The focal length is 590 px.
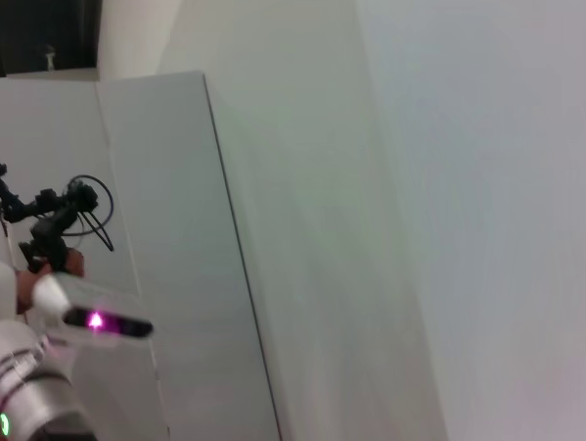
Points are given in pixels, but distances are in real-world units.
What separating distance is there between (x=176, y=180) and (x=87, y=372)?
67.4 cm

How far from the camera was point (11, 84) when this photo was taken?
186.9 centimetres

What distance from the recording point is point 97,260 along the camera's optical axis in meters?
1.908

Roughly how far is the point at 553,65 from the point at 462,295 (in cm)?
32.5

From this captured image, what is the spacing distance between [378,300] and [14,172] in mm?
1236

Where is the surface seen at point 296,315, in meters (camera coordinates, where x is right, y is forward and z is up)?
(0.011, 1.688, -0.269)

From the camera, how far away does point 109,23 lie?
3569 millimetres

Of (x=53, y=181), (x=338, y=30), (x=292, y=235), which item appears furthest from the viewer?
(x=53, y=181)

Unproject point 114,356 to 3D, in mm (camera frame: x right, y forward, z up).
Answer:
(-573, 1933, -437)

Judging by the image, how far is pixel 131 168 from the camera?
1949mm

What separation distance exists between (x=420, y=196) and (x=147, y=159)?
4.361ft

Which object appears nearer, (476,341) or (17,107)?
(476,341)

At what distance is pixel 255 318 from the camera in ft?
6.668

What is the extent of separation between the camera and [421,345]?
3.705 ft

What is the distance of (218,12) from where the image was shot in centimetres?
181.4

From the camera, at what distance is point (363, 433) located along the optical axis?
143.1cm

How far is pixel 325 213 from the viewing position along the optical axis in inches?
55.21

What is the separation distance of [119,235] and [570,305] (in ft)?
5.126

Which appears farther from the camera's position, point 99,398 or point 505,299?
point 99,398

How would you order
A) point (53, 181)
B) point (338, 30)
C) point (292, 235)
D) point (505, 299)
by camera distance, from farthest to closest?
point (53, 181)
point (292, 235)
point (338, 30)
point (505, 299)

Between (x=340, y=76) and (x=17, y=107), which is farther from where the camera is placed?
(x=17, y=107)

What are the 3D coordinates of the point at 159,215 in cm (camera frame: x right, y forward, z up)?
(-43.9, 196.6, 1.8)

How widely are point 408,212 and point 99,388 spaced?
4.695 feet
